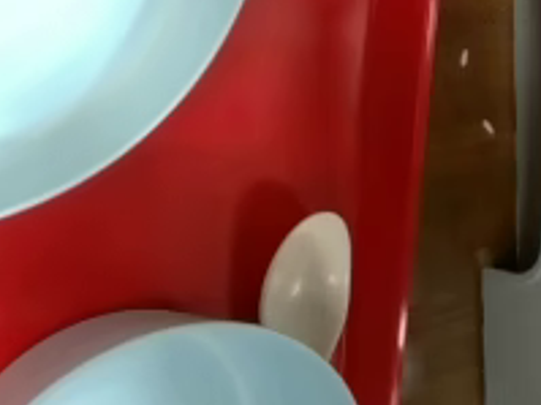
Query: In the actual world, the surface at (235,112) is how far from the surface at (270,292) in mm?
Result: 55 millimeters.
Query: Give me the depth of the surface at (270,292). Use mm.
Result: 272 millimeters.
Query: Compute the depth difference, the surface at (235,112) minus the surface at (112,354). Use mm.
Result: 53 millimeters.
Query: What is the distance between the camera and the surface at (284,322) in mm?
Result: 278 millimeters.
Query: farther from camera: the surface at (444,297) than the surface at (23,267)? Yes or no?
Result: Yes.
